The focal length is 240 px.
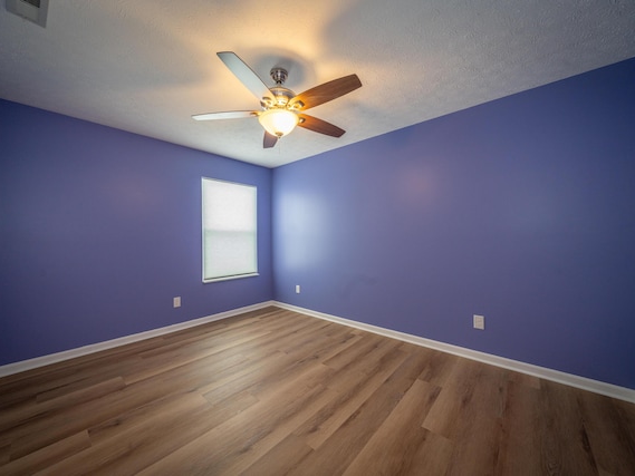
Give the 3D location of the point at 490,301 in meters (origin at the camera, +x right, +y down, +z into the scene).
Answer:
(1.65, 0.61, 2.30)

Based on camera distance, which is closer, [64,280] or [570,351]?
[570,351]

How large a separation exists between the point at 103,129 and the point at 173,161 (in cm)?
73

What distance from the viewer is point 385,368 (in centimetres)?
222

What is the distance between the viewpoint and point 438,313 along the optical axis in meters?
2.60

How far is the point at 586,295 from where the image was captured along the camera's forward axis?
1.90 metres

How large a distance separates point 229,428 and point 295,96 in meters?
2.26

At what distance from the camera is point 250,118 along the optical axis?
2.51 m

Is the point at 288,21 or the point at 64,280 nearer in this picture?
the point at 288,21

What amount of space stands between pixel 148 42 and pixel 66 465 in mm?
2500

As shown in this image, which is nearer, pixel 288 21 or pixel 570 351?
pixel 288 21

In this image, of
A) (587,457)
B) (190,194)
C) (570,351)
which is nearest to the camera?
(587,457)

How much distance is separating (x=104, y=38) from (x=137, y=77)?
0.36 meters

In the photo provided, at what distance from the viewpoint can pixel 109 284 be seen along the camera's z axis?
2665 mm

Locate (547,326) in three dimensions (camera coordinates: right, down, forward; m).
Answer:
(1.94, 0.75, 2.04)

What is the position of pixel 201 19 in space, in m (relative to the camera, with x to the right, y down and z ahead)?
(-0.67, -1.27, 1.38)

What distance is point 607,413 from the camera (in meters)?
1.64

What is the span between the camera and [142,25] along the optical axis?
55.5 inches

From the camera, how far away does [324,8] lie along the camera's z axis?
52.3 inches

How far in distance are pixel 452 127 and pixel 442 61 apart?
0.92 meters

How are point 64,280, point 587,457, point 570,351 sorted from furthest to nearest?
1. point 64,280
2. point 570,351
3. point 587,457

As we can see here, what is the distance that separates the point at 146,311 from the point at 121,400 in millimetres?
1350

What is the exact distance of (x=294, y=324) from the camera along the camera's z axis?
132 inches
